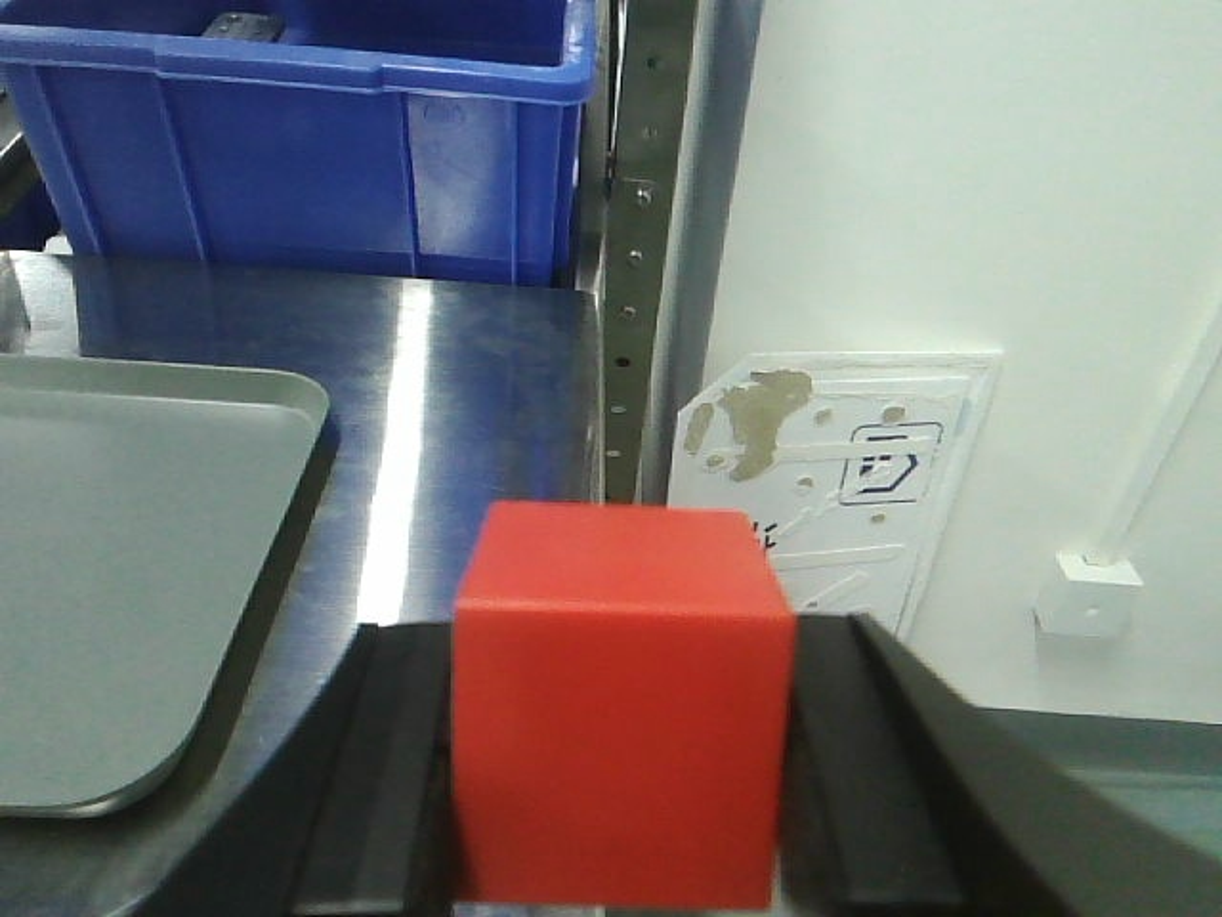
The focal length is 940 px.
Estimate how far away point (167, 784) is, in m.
0.300
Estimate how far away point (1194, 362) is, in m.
0.890
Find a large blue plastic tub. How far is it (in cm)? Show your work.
Position in the image: (396, 138)
Opposite edges: (29, 142), (575, 142)
Size in the image = 575 - 29 = 546 px
Physical size ≈ 31.3 cm
Depth = focal length × physical size / size in the image = 940 × 31.3 / 546 = 53.9 cm
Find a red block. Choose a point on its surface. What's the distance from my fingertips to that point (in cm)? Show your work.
Where the fingertips would meet: pixel (615, 660), depth ≈ 12.0 cm
Red block: pixel (625, 631), depth ≈ 9.0 cm
Forward = object depth - fingertip depth = 9.0 - 12.0 = -3.0 cm
Right of the fingertips ≈ 0.1 cm
Down from the fingertips ≈ -1.0 cm
Total distance = √(forward² + right² + down²) = √((-3.0)² + 0.1² + (-1.0)²) = 3.2 cm
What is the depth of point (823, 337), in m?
0.865
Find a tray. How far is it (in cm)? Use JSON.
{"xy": [149, 476], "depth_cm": 41.2}
